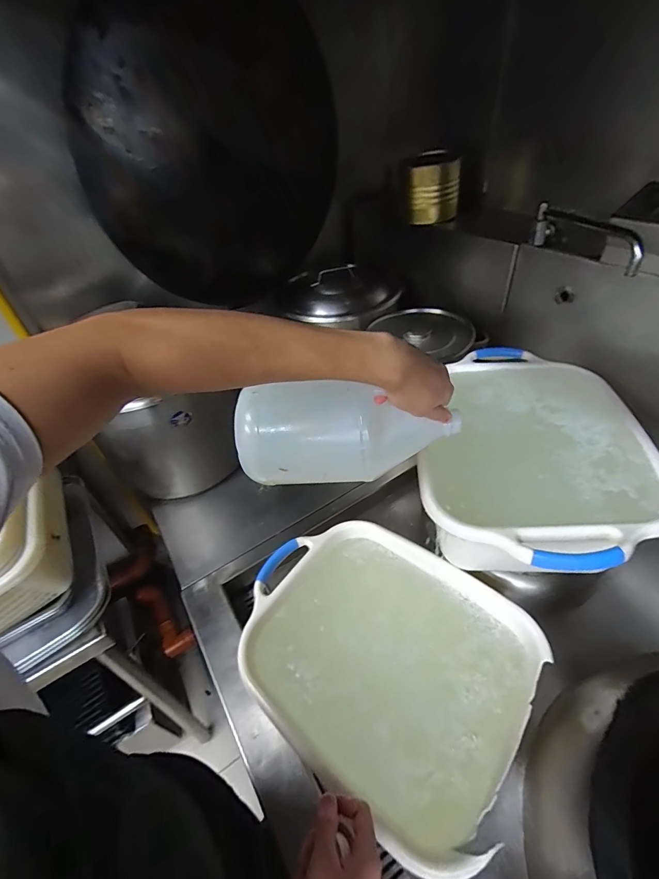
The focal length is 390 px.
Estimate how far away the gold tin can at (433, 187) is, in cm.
95.8
